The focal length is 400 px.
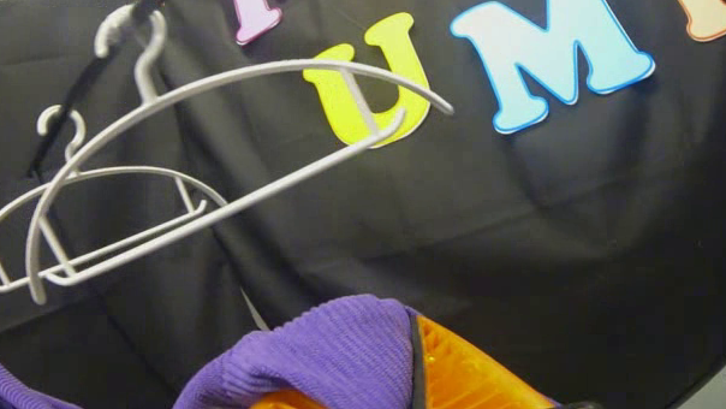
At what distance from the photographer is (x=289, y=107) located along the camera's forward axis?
3.078 ft

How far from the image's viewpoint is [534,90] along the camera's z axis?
657 millimetres

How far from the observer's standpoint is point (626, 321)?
655 millimetres

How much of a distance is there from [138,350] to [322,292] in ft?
1.729

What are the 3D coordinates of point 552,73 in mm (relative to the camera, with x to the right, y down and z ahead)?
(363, -274, 632)

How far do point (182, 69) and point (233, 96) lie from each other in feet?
0.801

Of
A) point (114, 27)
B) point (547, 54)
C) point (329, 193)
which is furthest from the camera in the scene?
point (329, 193)

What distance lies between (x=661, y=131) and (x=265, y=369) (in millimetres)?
757

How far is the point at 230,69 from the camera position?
0.991m

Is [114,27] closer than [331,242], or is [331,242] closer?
[114,27]

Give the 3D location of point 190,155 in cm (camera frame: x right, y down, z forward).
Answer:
(-52.6, -14.8, 107.9)

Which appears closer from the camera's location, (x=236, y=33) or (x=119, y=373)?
(x=119, y=373)

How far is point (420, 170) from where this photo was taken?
789 mm

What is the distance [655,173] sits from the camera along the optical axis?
57.0 centimetres

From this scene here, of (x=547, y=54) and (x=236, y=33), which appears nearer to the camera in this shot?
(x=547, y=54)

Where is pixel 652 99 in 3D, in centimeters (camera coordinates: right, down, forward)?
(54.1, -20.0, 54.6)

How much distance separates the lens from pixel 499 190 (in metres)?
0.716

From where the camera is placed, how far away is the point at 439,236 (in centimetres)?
78.8

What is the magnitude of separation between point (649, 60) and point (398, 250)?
0.688 m

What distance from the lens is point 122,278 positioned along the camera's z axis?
0.834 metres

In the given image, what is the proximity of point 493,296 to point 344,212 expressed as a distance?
39.2cm

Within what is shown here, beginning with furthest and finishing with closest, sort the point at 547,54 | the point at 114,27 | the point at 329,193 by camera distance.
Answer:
the point at 329,193, the point at 547,54, the point at 114,27

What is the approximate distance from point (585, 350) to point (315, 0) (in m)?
1.166
